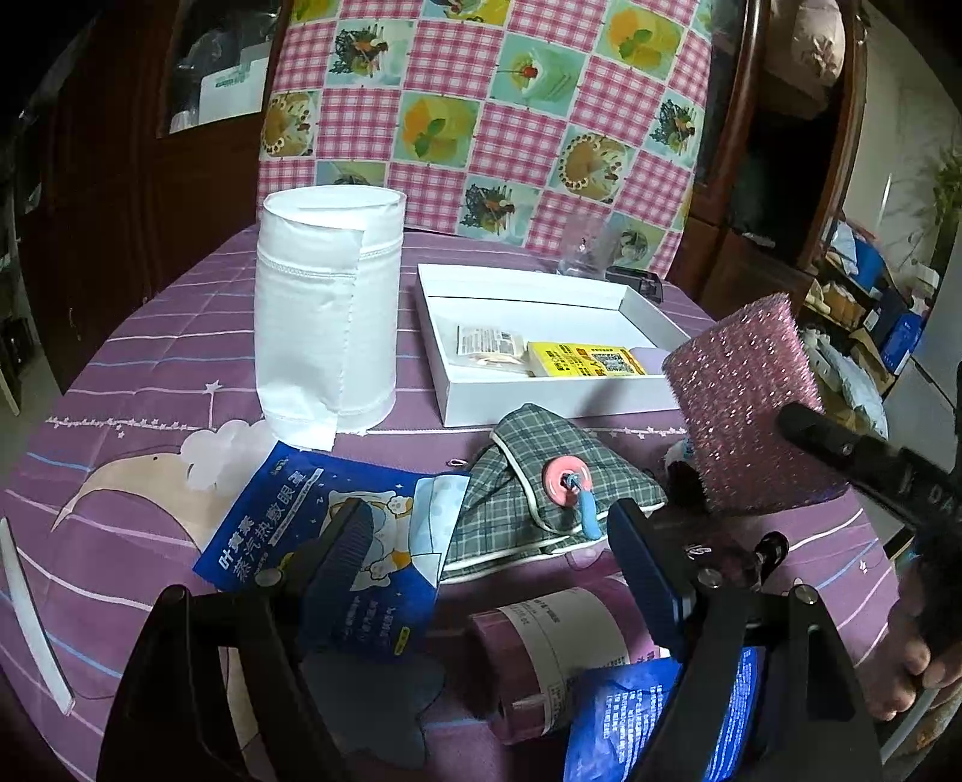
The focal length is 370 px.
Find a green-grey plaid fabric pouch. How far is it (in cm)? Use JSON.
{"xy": [509, 522], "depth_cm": 16.0}
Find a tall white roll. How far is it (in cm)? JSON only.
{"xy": [329, 245], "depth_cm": 14.5}
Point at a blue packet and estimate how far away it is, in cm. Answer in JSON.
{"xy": [299, 489], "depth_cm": 17.5}
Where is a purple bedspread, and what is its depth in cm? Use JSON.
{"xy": [172, 376], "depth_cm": 22.7}
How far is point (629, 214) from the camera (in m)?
0.550
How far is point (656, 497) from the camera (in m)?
0.185
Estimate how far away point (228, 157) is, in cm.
41.4
